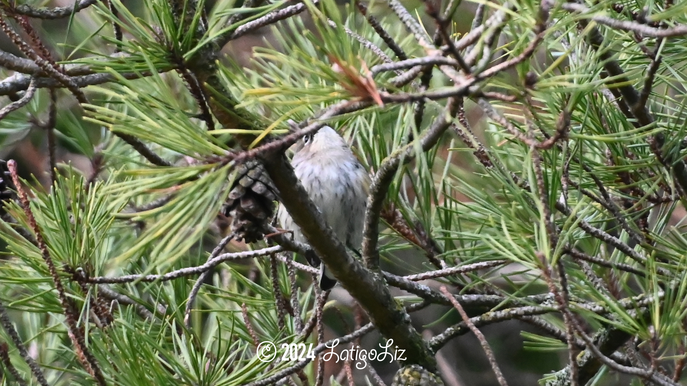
1. I need to know which of the thin twig near x=184, y=270 and the pine cone near x=251, y=201 is farther from the camera.
thin twig
2. Which of the surface at x=473, y=88 or the surface at x=201, y=86 is the shorter distance from the camera?
surface at x=473, y=88
3. Need depth of the surface at x=413, y=224 from the camera. Give it in mm. Roughly is fine. Leave out the unit.
933
4. The pine cone near x=251, y=201 and the thin twig near x=184, y=270: distance? Give it in mm. Roughly is fine. Leave out the unit.
131
